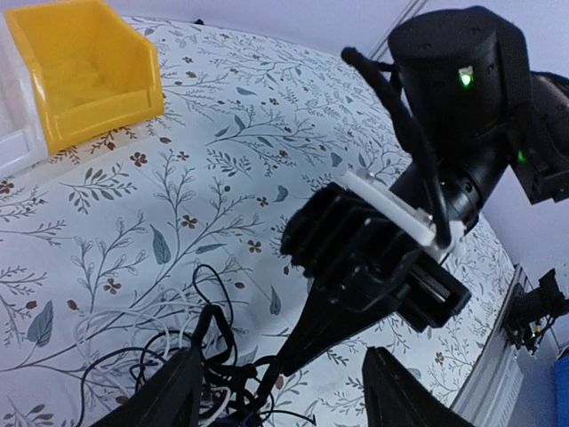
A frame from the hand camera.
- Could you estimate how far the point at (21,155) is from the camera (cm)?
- That's 16.5 centimeters.
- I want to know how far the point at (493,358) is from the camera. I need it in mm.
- It's roughly 353 millimeters from the lens.
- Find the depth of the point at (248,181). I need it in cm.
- 31.3 centimeters.
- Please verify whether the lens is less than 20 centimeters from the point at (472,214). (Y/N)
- Y
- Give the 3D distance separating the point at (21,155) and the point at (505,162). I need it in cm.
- The distance is about 33.8 centimeters.
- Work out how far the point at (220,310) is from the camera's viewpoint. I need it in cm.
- Its depth is about 20.4 centimeters.
